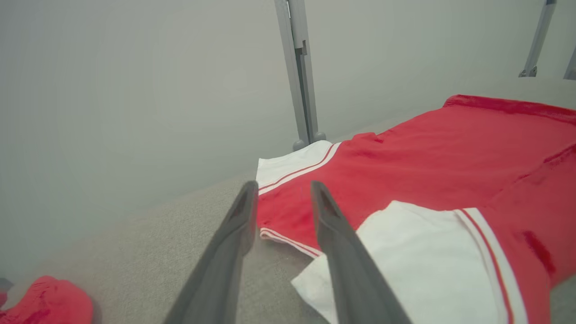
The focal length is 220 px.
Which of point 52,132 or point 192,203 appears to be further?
point 52,132

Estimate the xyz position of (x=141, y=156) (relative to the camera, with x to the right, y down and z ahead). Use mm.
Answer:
(-359, -37, 533)

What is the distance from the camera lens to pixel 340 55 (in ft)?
1.956

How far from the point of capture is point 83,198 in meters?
0.527

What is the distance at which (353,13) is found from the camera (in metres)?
0.557

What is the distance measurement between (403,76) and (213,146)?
62.7cm

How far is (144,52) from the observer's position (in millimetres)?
445

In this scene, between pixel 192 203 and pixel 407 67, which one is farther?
pixel 407 67

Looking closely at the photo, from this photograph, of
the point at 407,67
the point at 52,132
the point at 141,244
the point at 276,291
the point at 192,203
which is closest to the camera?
the point at 276,291

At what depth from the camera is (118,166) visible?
1.723 ft

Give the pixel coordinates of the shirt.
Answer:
(428, 148)

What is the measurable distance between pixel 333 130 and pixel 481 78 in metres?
0.650

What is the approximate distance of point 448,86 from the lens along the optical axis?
776mm

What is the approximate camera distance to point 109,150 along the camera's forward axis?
50.3cm

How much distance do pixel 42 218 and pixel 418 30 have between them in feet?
3.738

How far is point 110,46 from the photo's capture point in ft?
1.376

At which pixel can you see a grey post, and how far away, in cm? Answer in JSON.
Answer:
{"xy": [299, 72], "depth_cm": 59.1}

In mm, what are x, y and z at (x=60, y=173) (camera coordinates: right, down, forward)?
(-524, 4, 485)

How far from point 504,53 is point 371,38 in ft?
2.071
